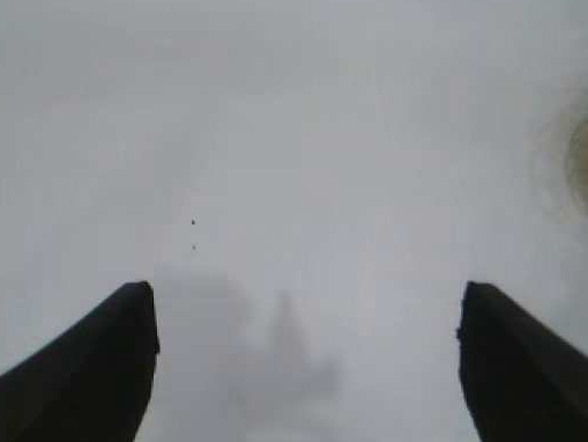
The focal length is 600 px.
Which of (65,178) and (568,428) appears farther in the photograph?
(65,178)

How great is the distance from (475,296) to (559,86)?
0.434m

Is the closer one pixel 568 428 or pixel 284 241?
pixel 568 428

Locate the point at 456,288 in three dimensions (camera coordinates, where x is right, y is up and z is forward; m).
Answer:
(0.126, -0.052, 0.464)

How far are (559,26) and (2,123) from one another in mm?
469

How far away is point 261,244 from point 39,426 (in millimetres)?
397

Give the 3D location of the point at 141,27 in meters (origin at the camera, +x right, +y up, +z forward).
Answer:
(-0.129, 0.164, 0.503)

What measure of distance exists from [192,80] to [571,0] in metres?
0.327

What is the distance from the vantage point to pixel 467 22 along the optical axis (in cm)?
49.5

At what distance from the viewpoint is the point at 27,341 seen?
468 millimetres

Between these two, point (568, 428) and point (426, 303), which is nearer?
point (568, 428)

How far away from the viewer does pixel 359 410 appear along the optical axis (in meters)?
0.453

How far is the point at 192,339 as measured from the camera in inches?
18.28

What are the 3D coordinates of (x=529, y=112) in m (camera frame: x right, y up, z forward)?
(0.193, 0.089, 0.483)

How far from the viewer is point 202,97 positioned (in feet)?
1.615

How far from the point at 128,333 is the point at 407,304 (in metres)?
0.377

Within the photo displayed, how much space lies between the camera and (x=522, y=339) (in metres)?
0.097

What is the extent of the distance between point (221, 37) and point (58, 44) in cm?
13.6

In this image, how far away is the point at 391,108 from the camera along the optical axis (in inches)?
19.15

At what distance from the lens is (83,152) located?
488 millimetres

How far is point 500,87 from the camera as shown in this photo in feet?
1.598
